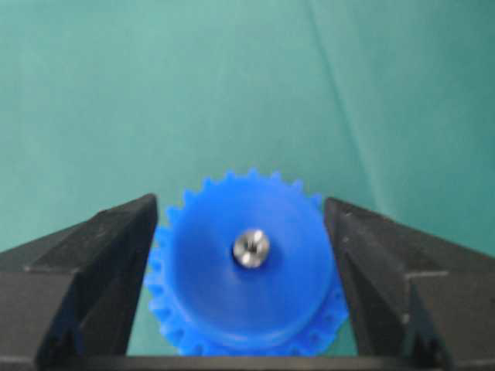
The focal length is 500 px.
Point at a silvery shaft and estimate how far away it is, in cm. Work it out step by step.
Position in the image: (251, 250)
Edges: (250, 229), (250, 268)
Span in the image = 268 - 229 = 39 px
Real span ≈ 1.4 cm
Depth = focal length · real span / span in the image = 500 · 1.4 / 39 = 17.9 cm
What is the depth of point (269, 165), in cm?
23.8
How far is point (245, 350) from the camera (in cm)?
17.1
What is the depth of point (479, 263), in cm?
9.3
